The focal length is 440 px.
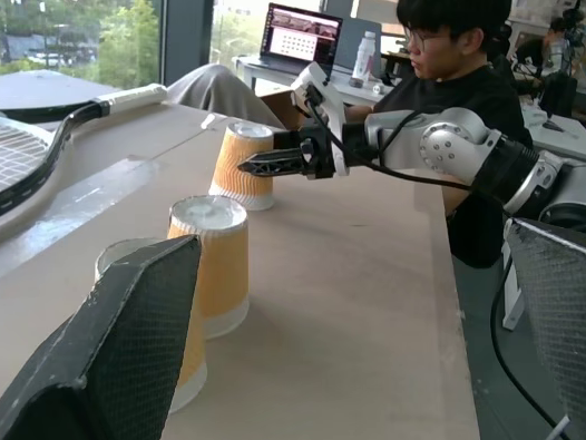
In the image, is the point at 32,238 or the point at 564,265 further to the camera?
the point at 32,238

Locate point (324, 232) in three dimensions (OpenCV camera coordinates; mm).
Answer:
(35, 13, 478)

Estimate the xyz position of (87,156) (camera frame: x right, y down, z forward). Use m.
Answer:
(-0.248, -0.077, 0.539)

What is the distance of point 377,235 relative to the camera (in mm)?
490

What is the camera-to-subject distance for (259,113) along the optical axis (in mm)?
1136

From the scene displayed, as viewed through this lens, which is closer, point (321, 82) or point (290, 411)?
point (290, 411)

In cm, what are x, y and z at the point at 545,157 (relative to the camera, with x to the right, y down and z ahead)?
(23.0, -5.7, 38.8)

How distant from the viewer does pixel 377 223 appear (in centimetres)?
51.4

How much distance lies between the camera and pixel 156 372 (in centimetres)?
7.6

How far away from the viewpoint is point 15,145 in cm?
49.2

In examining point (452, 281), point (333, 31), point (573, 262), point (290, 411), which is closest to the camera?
point (573, 262)

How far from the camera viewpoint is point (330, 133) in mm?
401

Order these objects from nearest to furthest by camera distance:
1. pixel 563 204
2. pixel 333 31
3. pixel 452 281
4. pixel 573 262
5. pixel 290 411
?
1. pixel 573 262
2. pixel 290 411
3. pixel 563 204
4. pixel 452 281
5. pixel 333 31

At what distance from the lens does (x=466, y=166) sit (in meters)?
0.391

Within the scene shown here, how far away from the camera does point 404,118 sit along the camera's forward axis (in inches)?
16.03

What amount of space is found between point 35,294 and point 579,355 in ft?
1.155

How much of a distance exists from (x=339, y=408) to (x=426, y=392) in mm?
66

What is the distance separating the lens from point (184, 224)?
0.286 m

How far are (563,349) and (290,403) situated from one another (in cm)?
22.4

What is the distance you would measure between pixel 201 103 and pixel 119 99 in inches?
16.54

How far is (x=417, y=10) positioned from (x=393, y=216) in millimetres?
595

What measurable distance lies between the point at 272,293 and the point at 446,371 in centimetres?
15.0

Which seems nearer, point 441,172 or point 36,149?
point 441,172
